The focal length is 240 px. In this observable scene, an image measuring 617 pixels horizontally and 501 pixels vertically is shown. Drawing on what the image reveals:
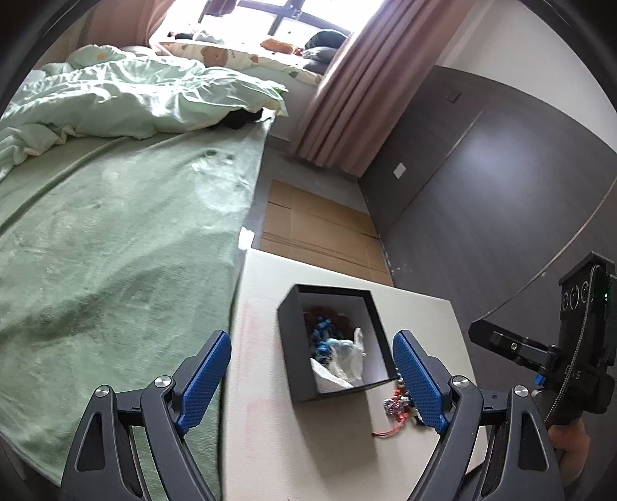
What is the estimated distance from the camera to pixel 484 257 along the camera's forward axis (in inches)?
28.04

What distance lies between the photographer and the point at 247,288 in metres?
0.285

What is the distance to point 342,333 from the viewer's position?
0.289 metres

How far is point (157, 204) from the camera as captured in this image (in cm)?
30.0

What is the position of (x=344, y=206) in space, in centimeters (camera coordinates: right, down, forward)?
(22.0, -39.2, 147.5)

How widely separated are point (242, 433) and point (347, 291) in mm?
197

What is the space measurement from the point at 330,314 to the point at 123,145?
53.4 cm

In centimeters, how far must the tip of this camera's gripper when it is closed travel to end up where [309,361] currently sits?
8.6

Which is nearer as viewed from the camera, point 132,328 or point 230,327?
point 132,328

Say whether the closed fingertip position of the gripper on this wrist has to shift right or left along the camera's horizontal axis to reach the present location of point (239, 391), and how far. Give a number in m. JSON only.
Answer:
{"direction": "left", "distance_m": 0.070}

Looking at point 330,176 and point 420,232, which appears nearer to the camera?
point 420,232

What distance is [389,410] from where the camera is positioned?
0.839 feet

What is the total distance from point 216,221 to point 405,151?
137.7 cm

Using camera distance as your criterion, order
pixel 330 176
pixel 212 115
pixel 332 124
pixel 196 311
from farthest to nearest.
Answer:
pixel 330 176
pixel 332 124
pixel 212 115
pixel 196 311

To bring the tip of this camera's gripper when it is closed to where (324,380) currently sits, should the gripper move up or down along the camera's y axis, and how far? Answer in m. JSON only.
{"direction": "down", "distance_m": 0.070}

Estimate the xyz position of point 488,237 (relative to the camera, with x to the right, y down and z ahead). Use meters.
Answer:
(0.674, -0.114, 0.711)

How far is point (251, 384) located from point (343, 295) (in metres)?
0.148

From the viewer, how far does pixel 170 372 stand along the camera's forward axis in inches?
7.23

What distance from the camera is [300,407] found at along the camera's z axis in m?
0.220

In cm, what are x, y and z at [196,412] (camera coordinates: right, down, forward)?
(-4.1, 5.3, 6.7)

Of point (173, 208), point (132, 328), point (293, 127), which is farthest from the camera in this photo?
point (293, 127)

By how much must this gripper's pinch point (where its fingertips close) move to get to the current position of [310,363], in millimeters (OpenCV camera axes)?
(1, 50, 67)

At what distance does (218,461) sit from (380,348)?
8.45 inches

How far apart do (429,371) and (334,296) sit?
204 millimetres

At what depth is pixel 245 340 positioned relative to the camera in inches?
9.56

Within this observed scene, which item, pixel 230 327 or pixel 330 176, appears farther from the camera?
pixel 330 176

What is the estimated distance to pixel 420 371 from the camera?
8.0cm
